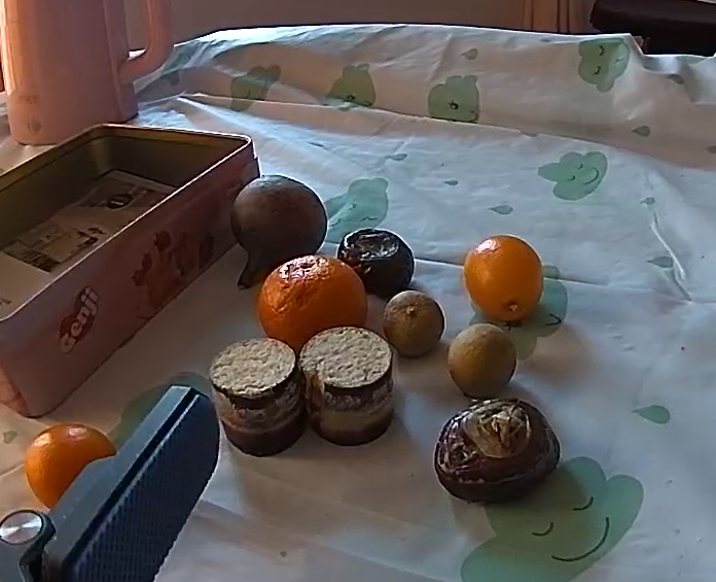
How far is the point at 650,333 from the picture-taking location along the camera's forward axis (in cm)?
25.6

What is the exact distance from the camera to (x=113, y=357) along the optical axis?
28.0 centimetres

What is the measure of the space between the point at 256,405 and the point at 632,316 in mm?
169

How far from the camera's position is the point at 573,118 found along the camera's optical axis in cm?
44.1

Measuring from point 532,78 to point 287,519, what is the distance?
393 millimetres

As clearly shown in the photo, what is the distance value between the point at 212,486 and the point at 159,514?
0.411ft

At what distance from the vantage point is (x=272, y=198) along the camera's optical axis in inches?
12.18

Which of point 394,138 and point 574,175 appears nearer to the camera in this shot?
point 574,175

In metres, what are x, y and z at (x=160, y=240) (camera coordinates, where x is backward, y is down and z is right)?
(-0.301, -0.022, -0.098)

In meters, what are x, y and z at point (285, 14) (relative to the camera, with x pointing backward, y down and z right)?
(-1.540, -0.709, -0.211)

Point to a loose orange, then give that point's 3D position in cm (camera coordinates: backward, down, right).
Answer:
(66,459), at (-19.1, 5.8, -9.9)

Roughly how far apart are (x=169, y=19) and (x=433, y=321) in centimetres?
42.5

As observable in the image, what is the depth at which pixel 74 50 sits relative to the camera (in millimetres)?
508

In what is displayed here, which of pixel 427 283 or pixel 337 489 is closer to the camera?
pixel 337 489

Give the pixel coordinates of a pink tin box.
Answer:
[100,243]

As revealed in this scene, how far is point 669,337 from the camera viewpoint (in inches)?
9.88

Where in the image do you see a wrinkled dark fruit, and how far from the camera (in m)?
[496,449], 0.193 m

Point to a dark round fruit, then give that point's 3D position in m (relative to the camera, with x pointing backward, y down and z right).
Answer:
[277,217], at (-0.308, -0.035, -0.040)

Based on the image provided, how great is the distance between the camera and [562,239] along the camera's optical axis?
32.9cm

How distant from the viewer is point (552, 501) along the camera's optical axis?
194 millimetres

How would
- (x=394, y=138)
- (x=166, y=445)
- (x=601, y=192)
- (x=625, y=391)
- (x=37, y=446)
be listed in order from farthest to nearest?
(x=394, y=138) → (x=601, y=192) → (x=625, y=391) → (x=37, y=446) → (x=166, y=445)
